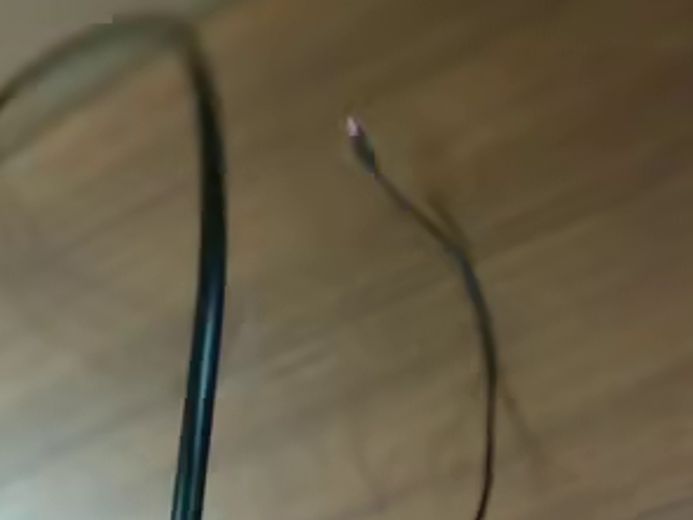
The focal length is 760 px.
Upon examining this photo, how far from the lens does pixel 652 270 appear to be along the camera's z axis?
412 mm

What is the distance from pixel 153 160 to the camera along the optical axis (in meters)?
0.50

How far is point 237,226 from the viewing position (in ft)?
1.55

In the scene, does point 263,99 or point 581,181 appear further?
point 263,99

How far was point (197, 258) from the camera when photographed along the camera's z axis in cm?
47.3

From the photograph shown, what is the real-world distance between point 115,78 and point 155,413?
0.24 meters

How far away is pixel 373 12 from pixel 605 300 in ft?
0.73

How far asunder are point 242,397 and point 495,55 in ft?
0.80

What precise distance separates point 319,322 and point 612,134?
0.18 meters

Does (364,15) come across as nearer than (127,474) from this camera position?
No

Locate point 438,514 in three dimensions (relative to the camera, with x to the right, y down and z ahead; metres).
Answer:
(0.045, 0.129, 0.397)

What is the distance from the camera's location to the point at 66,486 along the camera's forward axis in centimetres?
44.6

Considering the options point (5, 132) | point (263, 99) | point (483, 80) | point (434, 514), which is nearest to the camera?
point (434, 514)

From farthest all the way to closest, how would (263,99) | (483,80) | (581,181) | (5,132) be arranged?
(5,132)
(263,99)
(483,80)
(581,181)

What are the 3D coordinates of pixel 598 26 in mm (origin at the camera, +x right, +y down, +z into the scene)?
(132, -126, 457)

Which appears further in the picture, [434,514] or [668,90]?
[668,90]

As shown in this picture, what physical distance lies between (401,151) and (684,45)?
0.15 meters

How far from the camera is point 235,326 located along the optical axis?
45.3 cm

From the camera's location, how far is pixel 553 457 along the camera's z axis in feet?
1.29

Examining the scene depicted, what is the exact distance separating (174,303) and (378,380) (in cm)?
13.6

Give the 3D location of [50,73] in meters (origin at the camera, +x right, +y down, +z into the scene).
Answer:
(-0.209, -0.134, 0.515)

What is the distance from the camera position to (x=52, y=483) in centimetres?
44.8

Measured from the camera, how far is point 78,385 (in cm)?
46.6
